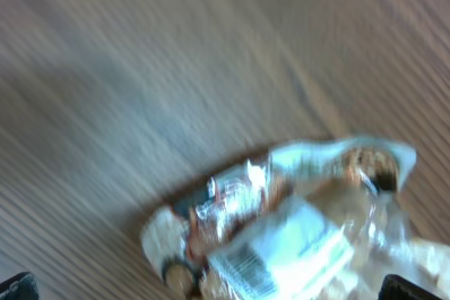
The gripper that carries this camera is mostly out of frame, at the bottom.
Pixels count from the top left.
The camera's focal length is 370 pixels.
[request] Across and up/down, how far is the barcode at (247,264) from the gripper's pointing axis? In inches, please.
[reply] Move 0.7 inches right and 1.3 inches down.
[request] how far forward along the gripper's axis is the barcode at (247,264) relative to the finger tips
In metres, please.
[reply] Around 0.051 metres forward.
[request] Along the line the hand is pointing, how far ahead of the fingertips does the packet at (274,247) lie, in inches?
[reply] 2.1 inches along the approach axis.
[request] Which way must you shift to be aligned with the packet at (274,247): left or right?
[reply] My answer: right.
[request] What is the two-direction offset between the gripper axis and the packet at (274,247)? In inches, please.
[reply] Move 1.1 inches right and 1.1 inches down.
